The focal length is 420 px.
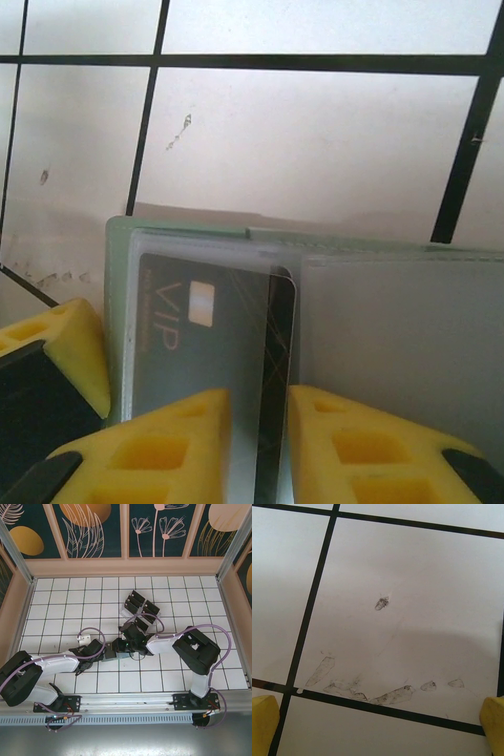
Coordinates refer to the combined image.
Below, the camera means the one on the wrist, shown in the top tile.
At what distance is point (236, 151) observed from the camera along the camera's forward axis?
4.53 inches

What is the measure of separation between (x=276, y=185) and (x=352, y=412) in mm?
58

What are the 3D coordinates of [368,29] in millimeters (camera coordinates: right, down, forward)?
(26, -49, 92)

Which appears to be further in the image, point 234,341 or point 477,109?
point 234,341

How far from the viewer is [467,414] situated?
0.258 ft

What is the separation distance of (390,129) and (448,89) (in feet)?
0.043

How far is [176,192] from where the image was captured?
13.0 cm

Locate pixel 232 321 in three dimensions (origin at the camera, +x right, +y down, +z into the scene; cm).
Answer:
(-0.5, 1.8, 10.8)

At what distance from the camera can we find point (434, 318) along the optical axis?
82 mm

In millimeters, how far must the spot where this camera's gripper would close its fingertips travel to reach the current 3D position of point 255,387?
12

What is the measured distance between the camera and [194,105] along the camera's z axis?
125mm

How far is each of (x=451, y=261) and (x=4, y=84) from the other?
0.219 m

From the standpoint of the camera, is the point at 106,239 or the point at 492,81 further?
the point at 106,239

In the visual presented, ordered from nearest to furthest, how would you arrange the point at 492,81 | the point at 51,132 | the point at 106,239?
the point at 492,81 < the point at 106,239 < the point at 51,132

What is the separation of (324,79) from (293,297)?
0.053 m

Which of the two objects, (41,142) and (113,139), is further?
(41,142)

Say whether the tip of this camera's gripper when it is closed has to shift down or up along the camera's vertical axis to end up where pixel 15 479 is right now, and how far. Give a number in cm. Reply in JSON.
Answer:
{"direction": "down", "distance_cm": 2.4}

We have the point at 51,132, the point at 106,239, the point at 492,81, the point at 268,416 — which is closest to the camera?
the point at 492,81

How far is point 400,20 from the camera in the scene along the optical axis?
88 millimetres

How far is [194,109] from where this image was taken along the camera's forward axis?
0.125 m

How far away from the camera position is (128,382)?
13.2cm

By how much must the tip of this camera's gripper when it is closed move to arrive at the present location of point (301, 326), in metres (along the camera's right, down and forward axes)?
(0.010, -0.018, 0.005)

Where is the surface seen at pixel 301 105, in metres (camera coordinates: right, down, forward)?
(0.012, -0.036, 0.103)

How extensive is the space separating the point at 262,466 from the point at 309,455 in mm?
47

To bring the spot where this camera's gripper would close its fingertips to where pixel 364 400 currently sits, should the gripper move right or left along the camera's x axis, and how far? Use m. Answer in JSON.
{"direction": "right", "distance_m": 0.023}

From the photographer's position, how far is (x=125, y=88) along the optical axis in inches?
5.69

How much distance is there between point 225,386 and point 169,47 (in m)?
0.105
